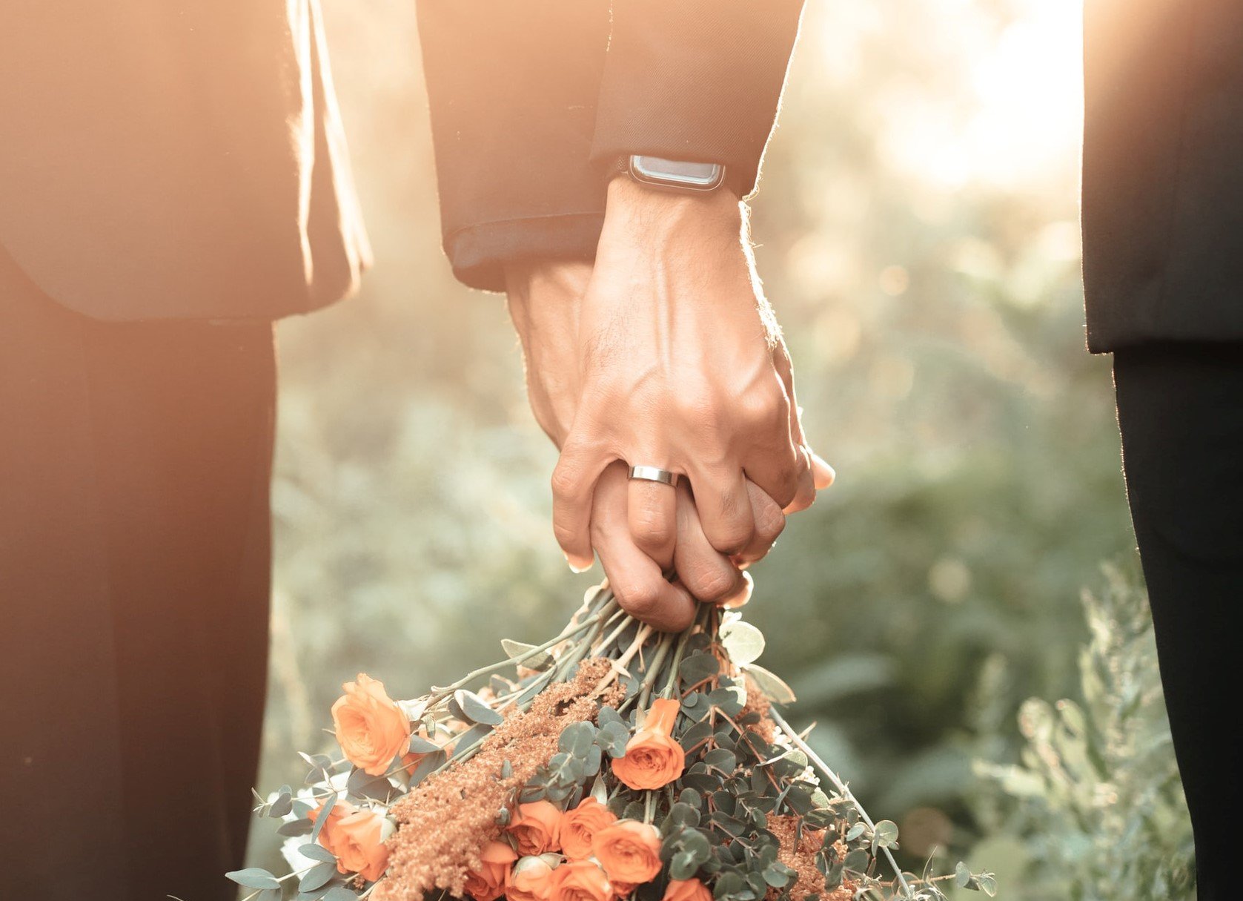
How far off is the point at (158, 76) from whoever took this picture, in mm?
Roughly 748 millimeters.
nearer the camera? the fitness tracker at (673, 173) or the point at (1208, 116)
Closer: the point at (1208, 116)
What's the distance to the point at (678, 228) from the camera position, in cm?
71.7 centimeters or so.
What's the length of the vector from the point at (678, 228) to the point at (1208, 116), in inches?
I get 8.4 inches.
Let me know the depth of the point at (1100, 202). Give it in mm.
648 millimeters or so.
